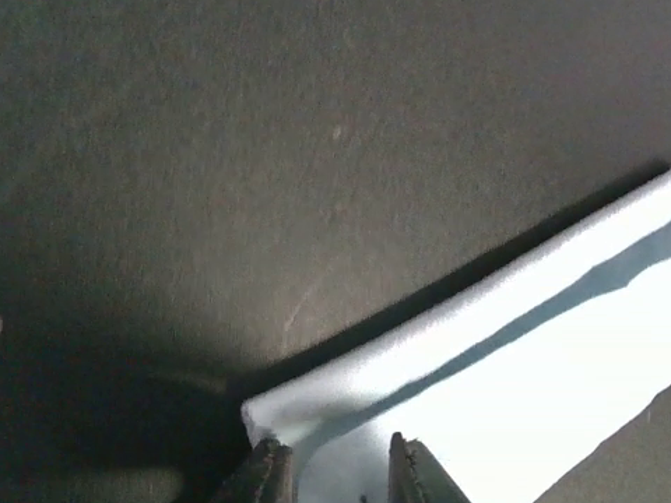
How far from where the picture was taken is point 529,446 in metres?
0.131

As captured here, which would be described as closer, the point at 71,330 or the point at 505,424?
the point at 71,330

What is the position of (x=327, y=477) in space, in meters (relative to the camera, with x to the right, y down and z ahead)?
(-0.001, 0.042, 0.100)

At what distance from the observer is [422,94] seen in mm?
106

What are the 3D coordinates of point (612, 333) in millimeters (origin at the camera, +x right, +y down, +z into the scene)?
(73, 21, 141)

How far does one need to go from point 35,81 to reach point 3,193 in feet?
0.051

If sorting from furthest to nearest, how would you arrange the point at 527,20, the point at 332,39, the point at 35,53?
the point at 527,20
the point at 332,39
the point at 35,53

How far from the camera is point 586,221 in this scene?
132mm

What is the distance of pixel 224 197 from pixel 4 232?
0.102 ft

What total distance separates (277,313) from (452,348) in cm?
3.9

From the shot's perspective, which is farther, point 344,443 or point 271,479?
point 344,443

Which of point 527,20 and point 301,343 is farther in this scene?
point 527,20

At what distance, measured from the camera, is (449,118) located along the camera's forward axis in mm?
110

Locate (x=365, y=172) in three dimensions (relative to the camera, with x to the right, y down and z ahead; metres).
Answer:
(0.006, -0.014, 0.101)

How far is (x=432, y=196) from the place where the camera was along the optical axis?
11.0 centimetres

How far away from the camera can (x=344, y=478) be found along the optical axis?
10.2 cm

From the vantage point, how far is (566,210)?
132 mm

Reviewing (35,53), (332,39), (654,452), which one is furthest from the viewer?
(654,452)

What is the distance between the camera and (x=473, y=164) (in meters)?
0.115

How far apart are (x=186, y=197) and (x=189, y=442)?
40mm

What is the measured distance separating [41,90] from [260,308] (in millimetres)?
45

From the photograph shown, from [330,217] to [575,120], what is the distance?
7.0 cm

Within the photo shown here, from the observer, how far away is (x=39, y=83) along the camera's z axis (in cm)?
7.4
